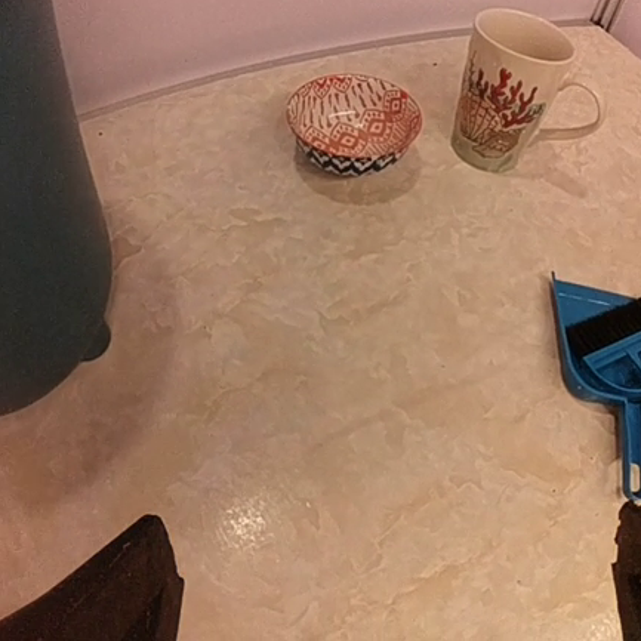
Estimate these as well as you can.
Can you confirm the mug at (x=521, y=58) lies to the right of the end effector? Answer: Yep
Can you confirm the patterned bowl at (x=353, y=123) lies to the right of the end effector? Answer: Nope
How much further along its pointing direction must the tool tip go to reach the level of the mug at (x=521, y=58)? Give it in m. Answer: 0.356 metres
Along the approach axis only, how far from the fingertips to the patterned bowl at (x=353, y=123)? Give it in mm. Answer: 442 millimetres
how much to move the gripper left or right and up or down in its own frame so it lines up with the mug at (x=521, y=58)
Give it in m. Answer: Right by 0.105 metres / up by 0.084 metres
